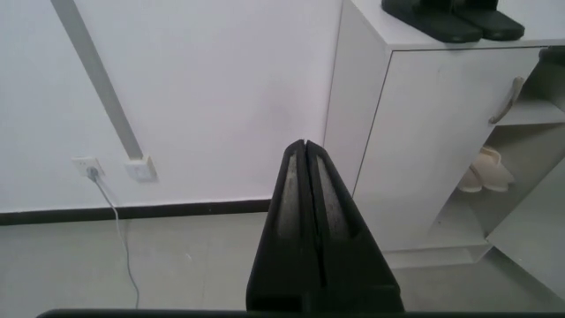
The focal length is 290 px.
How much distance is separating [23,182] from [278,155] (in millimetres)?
775

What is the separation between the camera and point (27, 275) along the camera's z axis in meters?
0.889

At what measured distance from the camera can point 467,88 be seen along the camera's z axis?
0.448 meters

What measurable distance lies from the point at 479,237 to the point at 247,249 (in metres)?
0.728

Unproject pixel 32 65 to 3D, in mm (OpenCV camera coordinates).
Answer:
(-541, -216, 629)

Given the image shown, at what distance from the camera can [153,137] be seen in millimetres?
790

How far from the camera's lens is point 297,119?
79.0 cm

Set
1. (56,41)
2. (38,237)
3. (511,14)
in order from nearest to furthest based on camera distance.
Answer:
(511,14) < (56,41) < (38,237)

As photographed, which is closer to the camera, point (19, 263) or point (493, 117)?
point (493, 117)

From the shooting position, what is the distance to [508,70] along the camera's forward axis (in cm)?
43.4

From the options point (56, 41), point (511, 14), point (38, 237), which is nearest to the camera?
point (511, 14)

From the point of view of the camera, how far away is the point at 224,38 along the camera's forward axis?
62.5cm

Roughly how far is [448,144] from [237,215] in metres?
0.721

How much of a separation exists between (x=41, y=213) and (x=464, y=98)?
48.59 inches

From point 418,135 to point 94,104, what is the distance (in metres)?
0.740

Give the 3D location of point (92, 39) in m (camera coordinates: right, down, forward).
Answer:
(-0.393, -0.264, 0.603)

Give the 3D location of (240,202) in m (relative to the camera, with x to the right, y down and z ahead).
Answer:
(-0.130, 0.138, 1.005)

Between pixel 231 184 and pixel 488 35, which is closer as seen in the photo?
pixel 488 35

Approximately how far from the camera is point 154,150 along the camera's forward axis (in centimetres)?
82.2

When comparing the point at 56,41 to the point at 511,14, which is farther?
the point at 56,41

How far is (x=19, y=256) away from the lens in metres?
0.922

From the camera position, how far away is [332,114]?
0.723m

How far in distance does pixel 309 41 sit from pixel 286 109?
0.609ft
